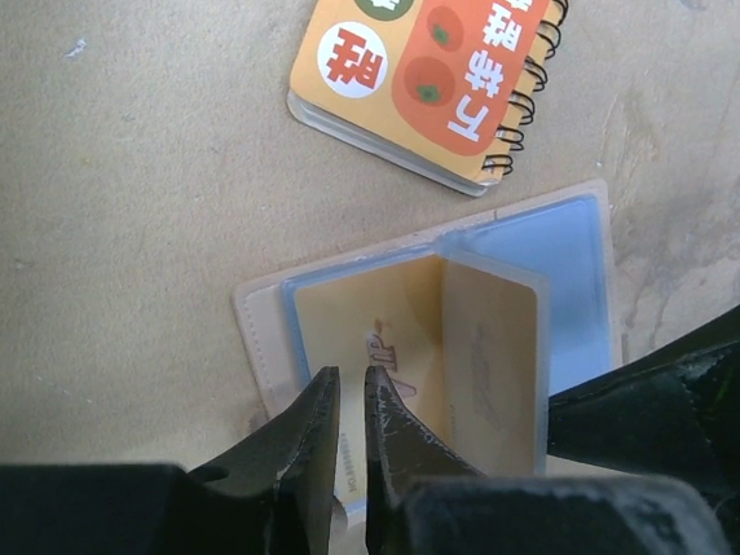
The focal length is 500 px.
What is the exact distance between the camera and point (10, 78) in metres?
0.134

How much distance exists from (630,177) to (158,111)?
0.625 feet

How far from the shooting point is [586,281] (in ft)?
0.670

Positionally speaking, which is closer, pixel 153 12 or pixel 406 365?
pixel 153 12

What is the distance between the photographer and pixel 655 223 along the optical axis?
0.230 meters

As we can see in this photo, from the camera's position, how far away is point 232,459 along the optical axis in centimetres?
8.0

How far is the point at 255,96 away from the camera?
15.7 cm

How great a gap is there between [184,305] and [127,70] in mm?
70

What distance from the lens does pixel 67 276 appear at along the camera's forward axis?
0.478ft

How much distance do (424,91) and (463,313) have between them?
0.243 ft

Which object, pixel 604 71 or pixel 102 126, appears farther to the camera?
pixel 604 71

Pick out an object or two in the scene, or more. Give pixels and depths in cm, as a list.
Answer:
- orange-gold credit card [374, 327]: 17.9 cm
- card holder [260, 340]: 16.7 cm
- orange-red spiral notebook [432, 62]: 16.4 cm

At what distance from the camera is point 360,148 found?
17.1 centimetres

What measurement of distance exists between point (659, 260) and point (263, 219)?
18.6 cm

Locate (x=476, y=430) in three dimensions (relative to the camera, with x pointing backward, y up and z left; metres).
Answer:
(-0.172, -0.053, -0.037)

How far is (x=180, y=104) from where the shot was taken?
0.491 feet

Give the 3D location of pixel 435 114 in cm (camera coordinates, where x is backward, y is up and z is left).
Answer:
(-16.7, 5.4, -2.2)

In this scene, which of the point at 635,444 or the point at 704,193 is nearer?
the point at 635,444
